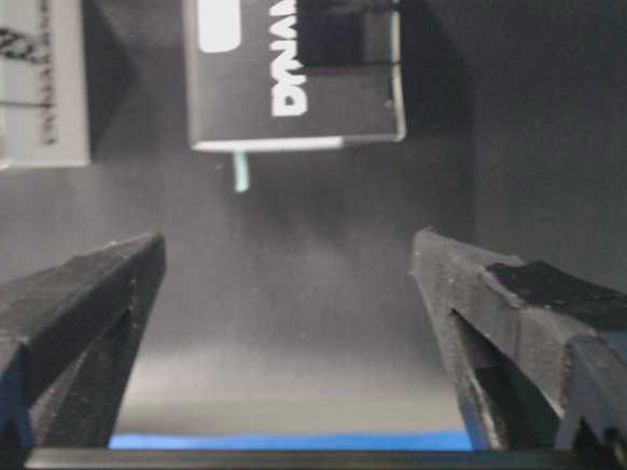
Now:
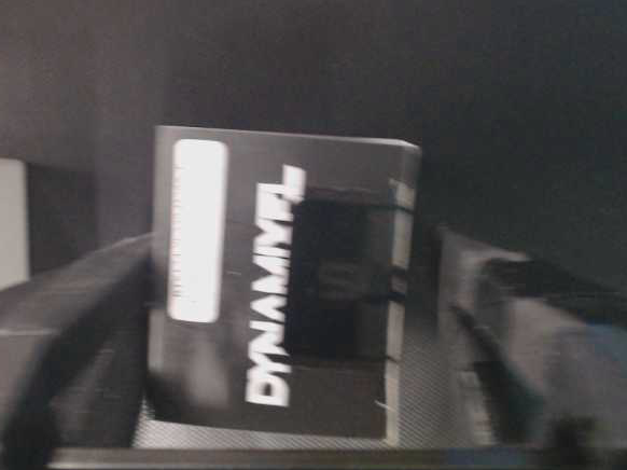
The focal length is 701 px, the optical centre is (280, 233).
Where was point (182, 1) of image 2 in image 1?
out of view
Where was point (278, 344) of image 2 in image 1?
[295, 58]
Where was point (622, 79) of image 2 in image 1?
out of view
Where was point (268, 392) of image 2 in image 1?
[292, 101]
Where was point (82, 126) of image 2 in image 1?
out of view
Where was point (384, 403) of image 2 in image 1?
[394, 104]
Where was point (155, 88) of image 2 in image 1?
out of view
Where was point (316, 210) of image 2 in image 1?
out of view
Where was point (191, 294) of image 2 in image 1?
[222, 18]
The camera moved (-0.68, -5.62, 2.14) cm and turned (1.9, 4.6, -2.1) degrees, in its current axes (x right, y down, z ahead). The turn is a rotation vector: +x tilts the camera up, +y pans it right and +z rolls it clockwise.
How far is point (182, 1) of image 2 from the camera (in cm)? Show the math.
Match in image 1: out of view, so can't triangulate
Depth by eye ≈ 19.3 cm
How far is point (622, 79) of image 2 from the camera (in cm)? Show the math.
Match in image 1: out of view, so can't triangulate
Depth by eye ≈ 18.6 cm
